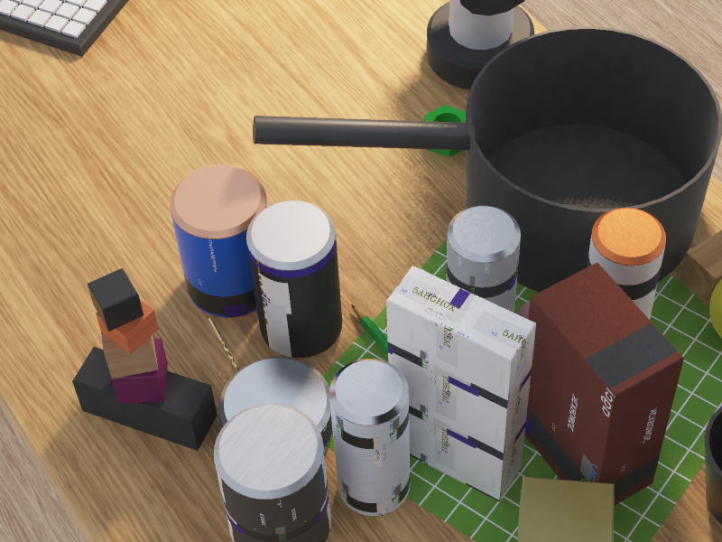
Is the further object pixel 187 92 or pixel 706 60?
pixel 706 60

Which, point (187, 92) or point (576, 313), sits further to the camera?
point (187, 92)

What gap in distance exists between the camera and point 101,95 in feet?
4.398

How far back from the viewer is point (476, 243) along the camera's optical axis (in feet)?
3.440

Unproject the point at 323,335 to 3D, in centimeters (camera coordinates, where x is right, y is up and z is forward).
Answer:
(-2.9, -5.0, 113.7)

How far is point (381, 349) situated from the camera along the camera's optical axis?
3.798 feet

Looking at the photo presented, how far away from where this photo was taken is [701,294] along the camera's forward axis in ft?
3.840

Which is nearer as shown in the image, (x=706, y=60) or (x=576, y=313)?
(x=576, y=313)

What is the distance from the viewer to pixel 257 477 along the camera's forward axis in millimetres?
966

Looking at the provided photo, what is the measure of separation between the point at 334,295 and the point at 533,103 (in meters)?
0.278

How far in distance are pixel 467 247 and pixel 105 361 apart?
290mm

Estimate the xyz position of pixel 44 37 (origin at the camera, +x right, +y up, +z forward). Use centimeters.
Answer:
(-29.7, 21.9, 137.3)

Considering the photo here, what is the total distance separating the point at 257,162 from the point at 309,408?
0.936 ft

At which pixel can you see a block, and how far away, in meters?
(157, 419), 1.092 meters

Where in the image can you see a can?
(371, 435)

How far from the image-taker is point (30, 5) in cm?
139.5

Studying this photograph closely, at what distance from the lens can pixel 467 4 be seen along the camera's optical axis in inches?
48.96

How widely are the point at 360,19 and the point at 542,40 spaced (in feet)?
0.791

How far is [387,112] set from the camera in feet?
4.314
